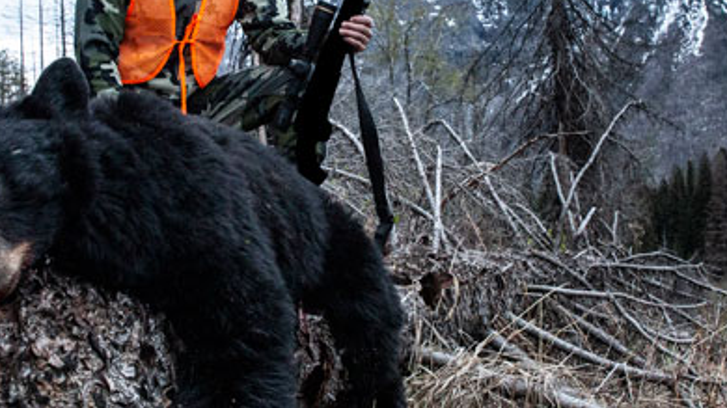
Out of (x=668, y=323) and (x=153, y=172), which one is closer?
(x=153, y=172)

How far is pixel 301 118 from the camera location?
342 centimetres

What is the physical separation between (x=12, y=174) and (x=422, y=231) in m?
4.06

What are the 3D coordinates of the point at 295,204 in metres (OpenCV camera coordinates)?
(-0.24, 0.00, 2.50)

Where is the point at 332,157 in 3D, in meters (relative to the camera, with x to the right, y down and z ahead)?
(-0.33, -0.50, 7.64)

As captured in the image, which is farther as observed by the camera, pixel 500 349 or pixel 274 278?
pixel 500 349

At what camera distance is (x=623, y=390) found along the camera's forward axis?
3.77 meters

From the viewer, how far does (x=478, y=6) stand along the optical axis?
15.8 meters

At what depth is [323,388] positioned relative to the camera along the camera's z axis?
97.4 inches

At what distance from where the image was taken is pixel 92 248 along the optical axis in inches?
71.4

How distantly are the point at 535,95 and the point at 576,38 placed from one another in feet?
4.28

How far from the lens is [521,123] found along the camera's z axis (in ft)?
46.3

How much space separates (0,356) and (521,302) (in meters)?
3.43

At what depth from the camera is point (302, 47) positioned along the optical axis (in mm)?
4042

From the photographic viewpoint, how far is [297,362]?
7.64ft

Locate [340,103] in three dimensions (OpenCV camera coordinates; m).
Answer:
(-0.40, -1.70, 12.01)

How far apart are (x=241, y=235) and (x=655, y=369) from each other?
268 centimetres

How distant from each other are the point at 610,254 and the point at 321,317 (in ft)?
12.4

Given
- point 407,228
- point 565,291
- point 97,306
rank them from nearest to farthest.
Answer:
1. point 97,306
2. point 565,291
3. point 407,228

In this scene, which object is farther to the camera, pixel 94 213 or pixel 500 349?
pixel 500 349

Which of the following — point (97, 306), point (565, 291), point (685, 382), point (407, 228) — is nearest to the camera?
point (97, 306)

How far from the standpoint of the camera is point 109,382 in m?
1.69

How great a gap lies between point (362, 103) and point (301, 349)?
1.20 metres
